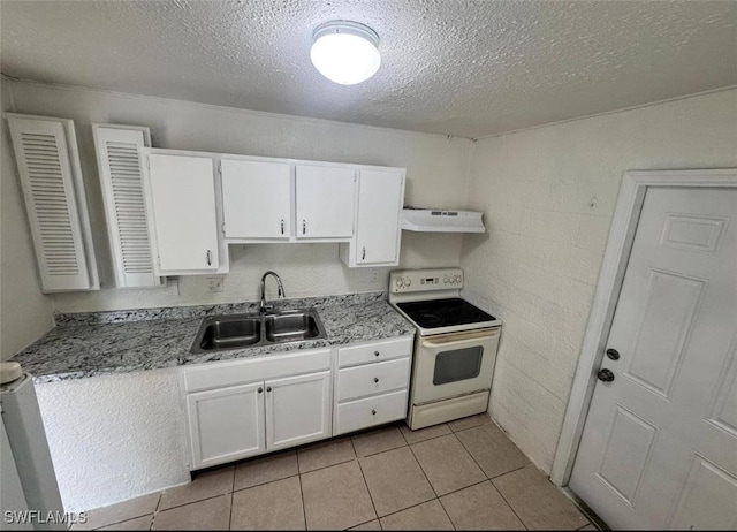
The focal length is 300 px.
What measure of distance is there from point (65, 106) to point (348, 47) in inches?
71.9

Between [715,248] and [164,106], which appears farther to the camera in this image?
[164,106]

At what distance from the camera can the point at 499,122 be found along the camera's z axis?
2061mm

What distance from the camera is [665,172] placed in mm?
1402

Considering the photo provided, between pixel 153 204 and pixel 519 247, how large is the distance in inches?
95.9

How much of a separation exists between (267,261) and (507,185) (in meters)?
1.96

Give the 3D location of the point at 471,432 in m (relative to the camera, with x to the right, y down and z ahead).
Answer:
(0.81, 1.31, 2.35)

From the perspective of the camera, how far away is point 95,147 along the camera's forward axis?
176 cm

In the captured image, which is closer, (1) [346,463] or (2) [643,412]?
(2) [643,412]

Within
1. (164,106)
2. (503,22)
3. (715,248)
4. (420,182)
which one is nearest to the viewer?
(503,22)

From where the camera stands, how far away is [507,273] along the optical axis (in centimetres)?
236

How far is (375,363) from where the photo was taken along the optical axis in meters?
2.13

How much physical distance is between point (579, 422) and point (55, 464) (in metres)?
2.88

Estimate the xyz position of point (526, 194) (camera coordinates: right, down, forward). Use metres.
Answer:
(1.15, -0.52, 2.17)

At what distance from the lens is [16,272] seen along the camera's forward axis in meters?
1.60

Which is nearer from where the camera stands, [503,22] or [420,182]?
[503,22]

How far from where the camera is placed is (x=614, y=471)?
167 cm

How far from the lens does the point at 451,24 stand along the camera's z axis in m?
0.96

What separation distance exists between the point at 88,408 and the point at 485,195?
2.98 metres

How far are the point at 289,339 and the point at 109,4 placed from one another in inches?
74.9

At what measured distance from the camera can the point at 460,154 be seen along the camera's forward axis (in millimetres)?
2660

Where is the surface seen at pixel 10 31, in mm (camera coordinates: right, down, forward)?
(-1325, -869, 1107)

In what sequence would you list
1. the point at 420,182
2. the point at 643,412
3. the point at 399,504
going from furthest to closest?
the point at 420,182 → the point at 643,412 → the point at 399,504
